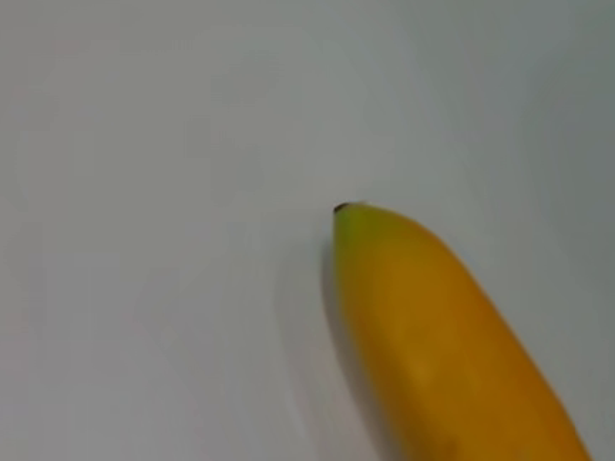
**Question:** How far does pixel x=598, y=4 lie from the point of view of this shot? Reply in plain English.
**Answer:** The z-distance from the camera to pixel x=598, y=4 is 34.8 centimeters.

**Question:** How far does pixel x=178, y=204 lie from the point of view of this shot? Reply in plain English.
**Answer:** The z-distance from the camera to pixel x=178, y=204 is 25.8 centimeters.

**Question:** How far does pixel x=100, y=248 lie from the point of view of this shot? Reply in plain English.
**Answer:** The z-distance from the camera to pixel x=100, y=248 is 24.3 centimeters.

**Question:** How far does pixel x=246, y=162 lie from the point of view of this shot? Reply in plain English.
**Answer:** The z-distance from the camera to pixel x=246, y=162 is 27.3 centimeters.

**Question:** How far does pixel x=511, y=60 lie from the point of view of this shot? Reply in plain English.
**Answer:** The z-distance from the camera to pixel x=511, y=60 is 32.2 centimeters.

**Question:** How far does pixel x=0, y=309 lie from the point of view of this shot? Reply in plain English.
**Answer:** The z-distance from the camera to pixel x=0, y=309 is 22.7 centimeters.

